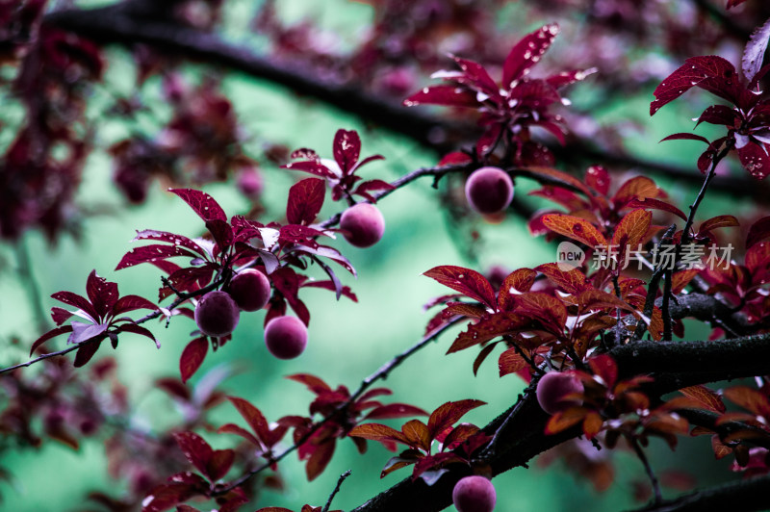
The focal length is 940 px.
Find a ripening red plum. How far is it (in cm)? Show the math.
Pixel: (557, 391)
Opposite edges: (539, 403), (577, 377)
Size in the image = sqrt((577 - 539)**2 + (403 - 377)**2) = 46 px
Real size ~ 2.5 cm
Distance from the camera = focal length * real size / size in the image = 940 * 2.5 / 46 = 51.1 cm
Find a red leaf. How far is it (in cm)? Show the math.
Pixel: (489, 330)
Opposite edges: (447, 350), (528, 319)
Size in the image = sqrt((528 - 447)**2 + (350 - 319)**2) = 87 px
Real size ~ 4.8 cm
Distance from the camera = focal length * real size / size in the image = 940 * 4.8 / 87 = 51.9 cm
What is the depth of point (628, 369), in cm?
52.2
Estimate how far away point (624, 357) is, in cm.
52.2
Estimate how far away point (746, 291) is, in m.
0.626
